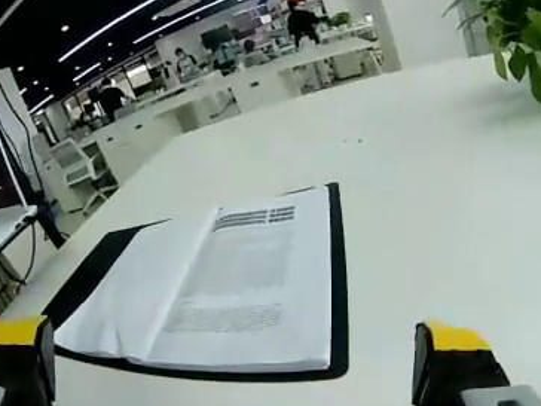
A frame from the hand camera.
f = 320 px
What's the z-distance of the spot at (314, 159) from the camera? Reply in plain English.
Answer:
0.60 meters, roughly.
What's the z-distance of the folder at (231, 265) from the camera? Reply in plain English.
Answer:
0.38 meters, roughly.
What's the z-distance of the spot at (245, 311) from the camera? Reply in plain English.
Answer:
0.30 meters, roughly.
What's the z-distance of the spot at (290, 91) from the camera? Reply in plain English.
Answer:
2.72 meters, roughly.
What's the z-distance of the spot at (327, 256) from the camera? Reply in plain English.
Answer:
0.34 meters, roughly.
What's the z-distance of the spot at (455, 29) from the camera? Reply in plain English.
Answer:
2.18 meters, roughly.
